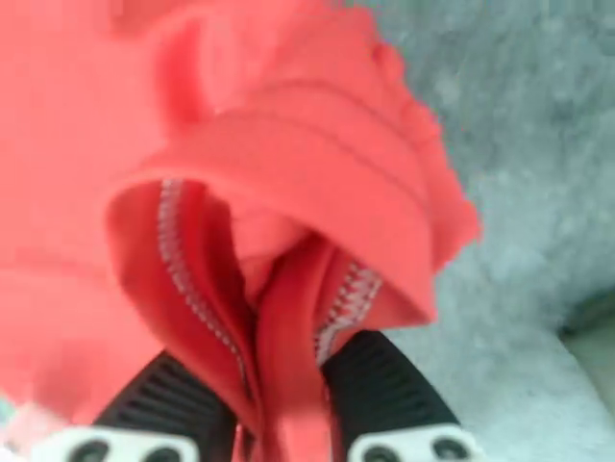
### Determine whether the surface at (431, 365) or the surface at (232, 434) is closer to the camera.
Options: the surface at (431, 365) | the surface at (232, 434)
the surface at (232, 434)

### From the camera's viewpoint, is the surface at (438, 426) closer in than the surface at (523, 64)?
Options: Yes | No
Yes

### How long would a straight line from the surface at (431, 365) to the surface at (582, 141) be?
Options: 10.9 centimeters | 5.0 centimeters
10.9 centimeters

